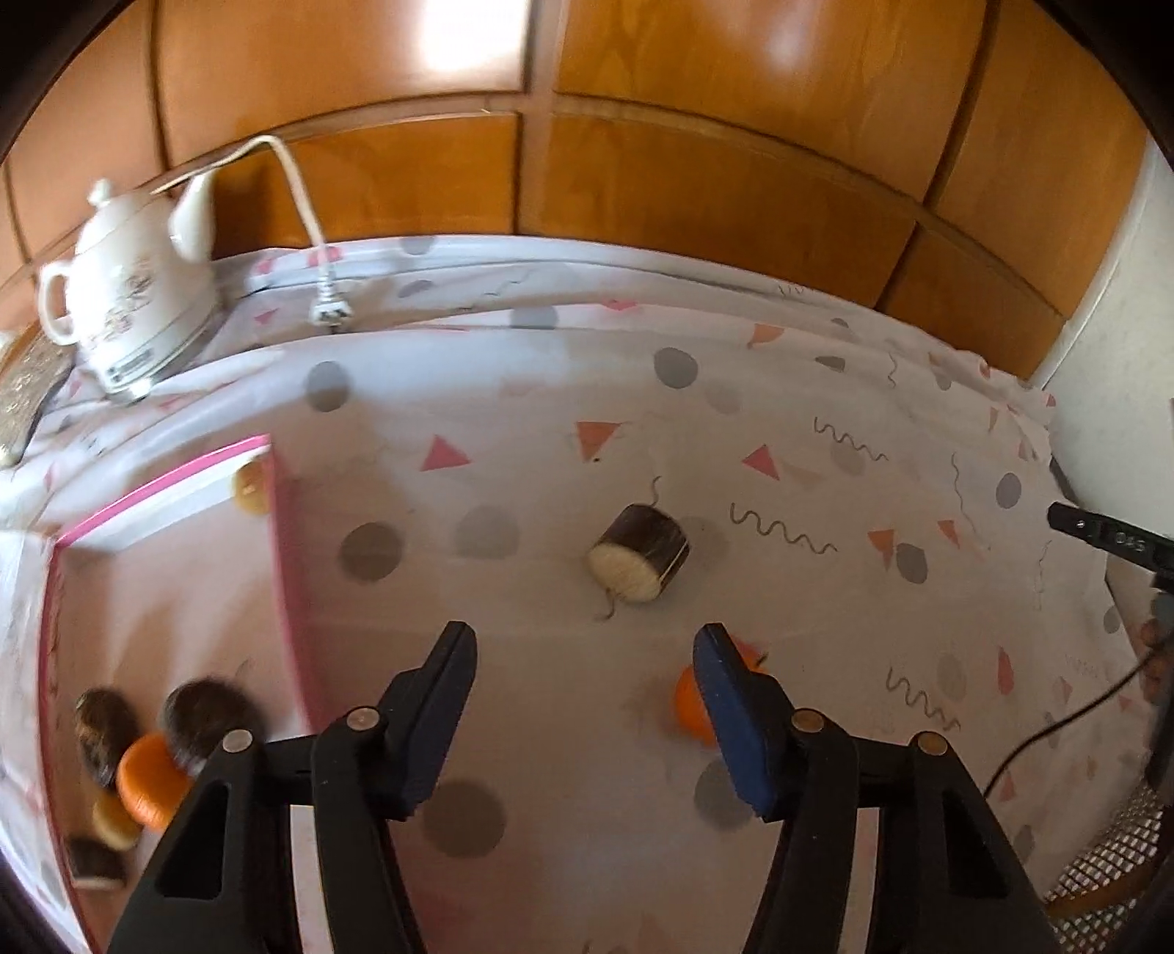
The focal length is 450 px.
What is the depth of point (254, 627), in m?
0.154
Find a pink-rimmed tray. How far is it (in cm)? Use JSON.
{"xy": [290, 588], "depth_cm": 15.3}
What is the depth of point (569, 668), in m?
0.173
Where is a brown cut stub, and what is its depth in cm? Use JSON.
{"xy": [639, 555], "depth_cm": 17.2}
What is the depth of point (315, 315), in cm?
25.7
